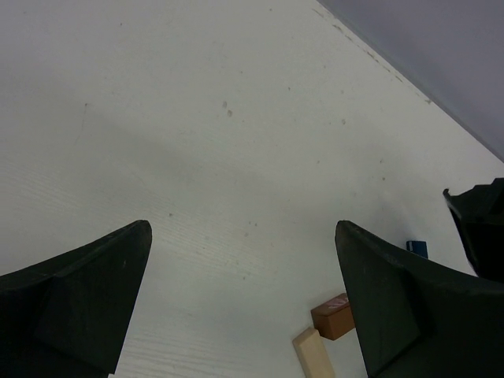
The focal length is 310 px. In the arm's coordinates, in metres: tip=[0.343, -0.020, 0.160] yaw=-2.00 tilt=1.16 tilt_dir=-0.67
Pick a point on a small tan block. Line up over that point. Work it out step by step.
Small tan block: pixel (309, 346)
Spot straight below the gripper: (163, 256)
Error right in the image ≈ 0.164 m
Error up in the image ≈ -0.093 m
Image right, in the arm's axes = (cos(yaw), sin(yaw)) = (cos(-2.00), sin(-2.00)) = (-0.416, -0.909)
Image up, in the arm's axes = (-sin(yaw), cos(yaw)) = (0.909, -0.416)
Move = error right × image right + error up × image up = 0.164 × (-0.416, -0.909) + (-0.093) × (0.909, -0.416) = (-0.153, -0.110) m
Target = tip + move = (0.343, -0.020) + (-0.153, -0.110) = (0.190, -0.130) m
Length of the move = √((-0.153)² + (-0.110)²) = 0.188 m
Lined up already (within 0.02 m)? 0.188 ≥ 0.02, so no
